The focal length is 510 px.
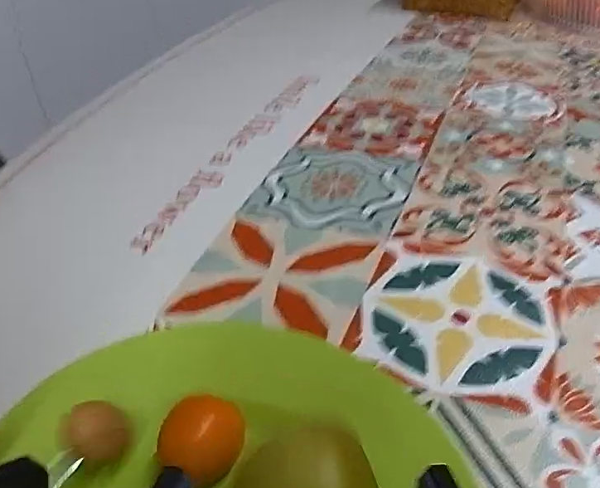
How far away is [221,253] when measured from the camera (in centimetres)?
29.6

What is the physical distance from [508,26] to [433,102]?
0.321 meters

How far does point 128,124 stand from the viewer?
476 mm

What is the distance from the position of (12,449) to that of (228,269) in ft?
0.492

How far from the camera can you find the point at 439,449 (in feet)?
0.539

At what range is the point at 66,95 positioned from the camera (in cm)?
106.4

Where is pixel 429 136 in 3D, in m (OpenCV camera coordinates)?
(0.098, -0.084, 0.379)

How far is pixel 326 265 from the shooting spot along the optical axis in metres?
0.276

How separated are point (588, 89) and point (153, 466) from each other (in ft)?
1.674

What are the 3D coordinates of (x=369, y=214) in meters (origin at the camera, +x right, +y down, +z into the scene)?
(0.042, -0.018, 0.308)

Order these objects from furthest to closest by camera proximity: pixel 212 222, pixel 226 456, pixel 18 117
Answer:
pixel 18 117 > pixel 212 222 > pixel 226 456

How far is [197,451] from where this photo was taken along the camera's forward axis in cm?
16.6

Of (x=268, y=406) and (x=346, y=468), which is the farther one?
(x=268, y=406)

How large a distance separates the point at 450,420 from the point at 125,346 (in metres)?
0.146

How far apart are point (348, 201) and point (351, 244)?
4.3cm

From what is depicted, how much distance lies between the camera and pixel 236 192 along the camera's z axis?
345 millimetres

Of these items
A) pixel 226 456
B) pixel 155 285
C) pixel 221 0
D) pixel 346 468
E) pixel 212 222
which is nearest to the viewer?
pixel 346 468

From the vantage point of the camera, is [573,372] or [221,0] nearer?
[573,372]

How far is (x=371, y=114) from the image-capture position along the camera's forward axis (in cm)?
41.8

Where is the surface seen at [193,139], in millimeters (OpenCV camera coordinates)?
(-89, -90, 421)

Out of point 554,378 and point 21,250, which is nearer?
point 554,378

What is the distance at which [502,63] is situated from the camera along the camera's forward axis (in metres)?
0.505

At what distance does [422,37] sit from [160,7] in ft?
3.099
